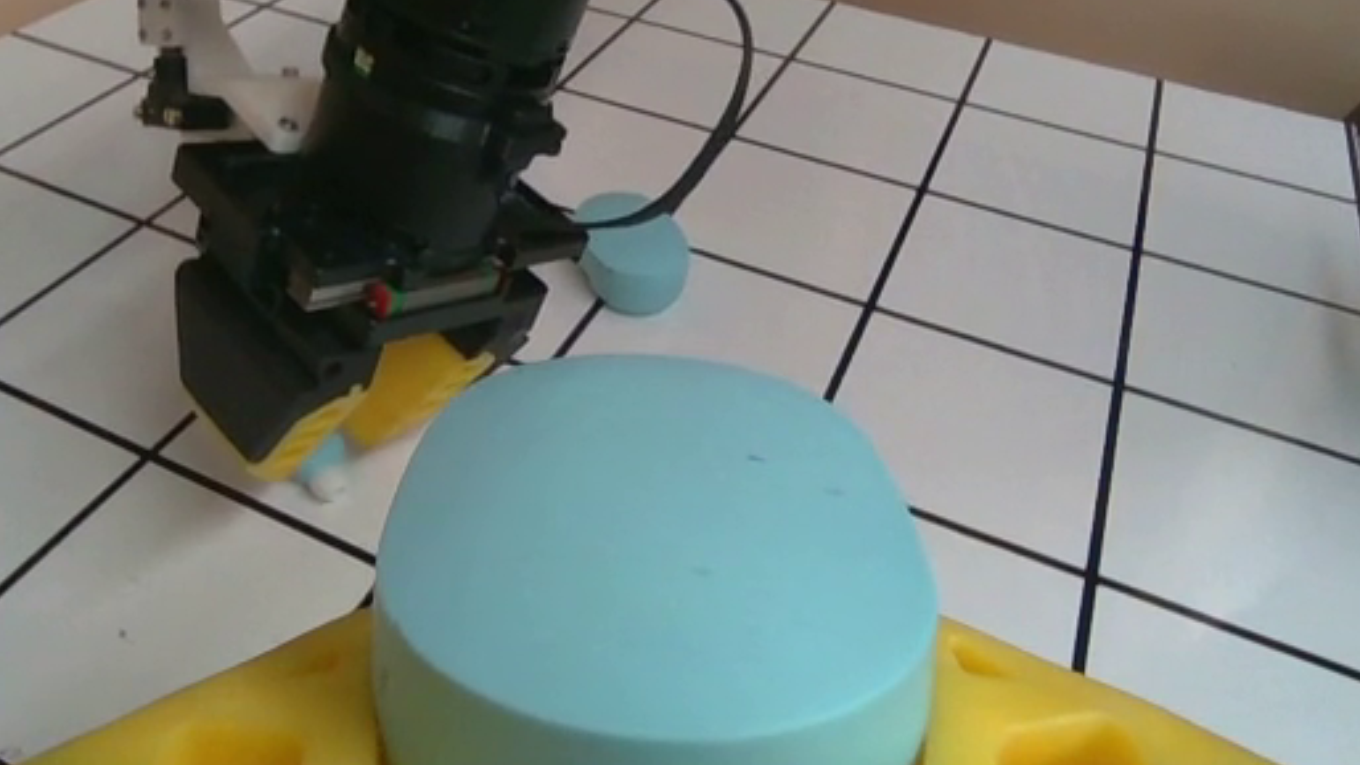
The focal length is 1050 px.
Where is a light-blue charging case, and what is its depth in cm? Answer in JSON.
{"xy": [657, 610], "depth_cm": 6.4}
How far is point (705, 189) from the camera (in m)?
0.500
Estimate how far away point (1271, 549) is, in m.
0.349
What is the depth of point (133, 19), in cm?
60.7
